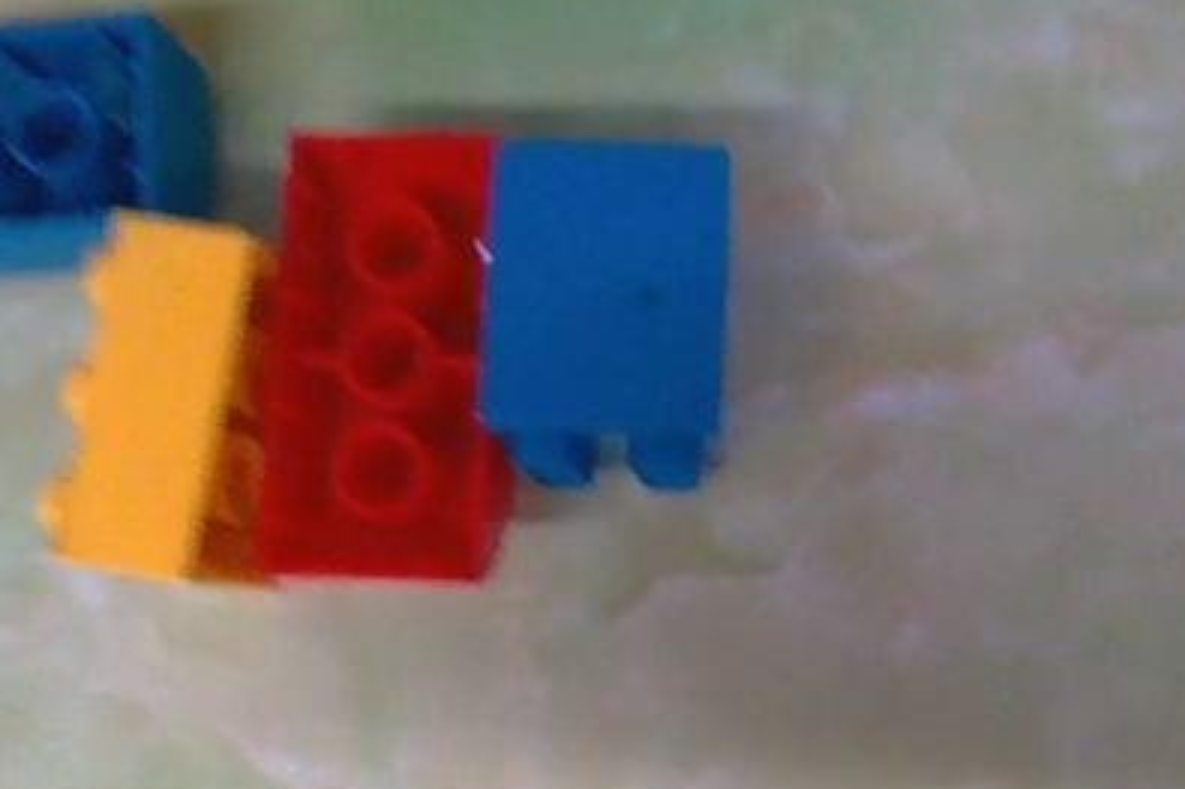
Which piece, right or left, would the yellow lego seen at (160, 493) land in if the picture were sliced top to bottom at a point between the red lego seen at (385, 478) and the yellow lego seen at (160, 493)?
left

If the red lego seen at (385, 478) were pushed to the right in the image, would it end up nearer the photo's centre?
yes

